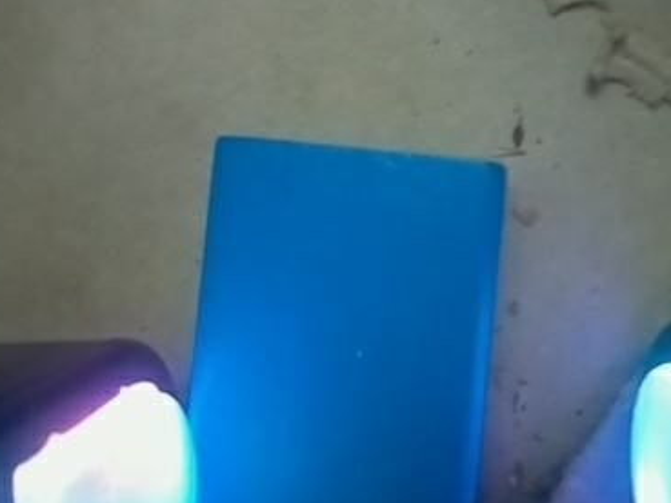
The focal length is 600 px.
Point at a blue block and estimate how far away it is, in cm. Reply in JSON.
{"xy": [351, 258], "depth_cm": 6.3}
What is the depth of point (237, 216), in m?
0.065
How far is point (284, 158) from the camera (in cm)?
6.5
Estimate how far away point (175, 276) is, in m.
0.072
